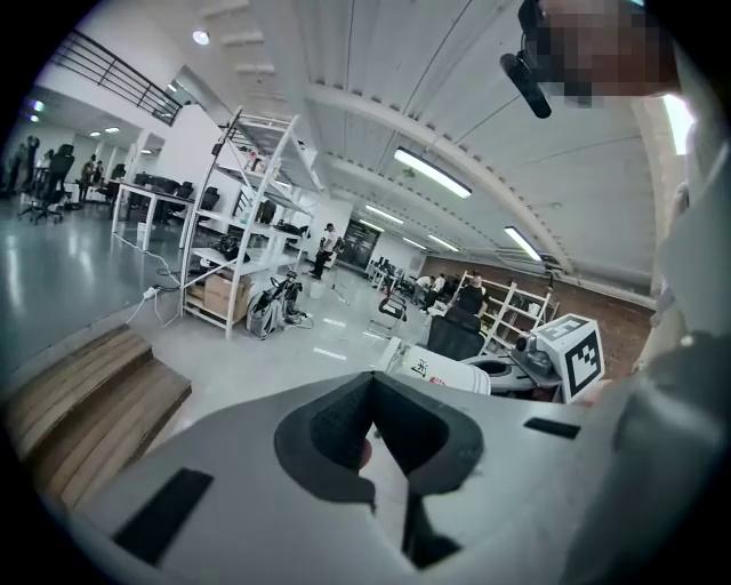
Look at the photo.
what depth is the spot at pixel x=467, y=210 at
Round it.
337 centimetres

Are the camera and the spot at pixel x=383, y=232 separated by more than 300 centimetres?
yes

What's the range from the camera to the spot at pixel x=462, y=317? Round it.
149 centimetres

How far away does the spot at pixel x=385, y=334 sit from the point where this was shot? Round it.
302 centimetres

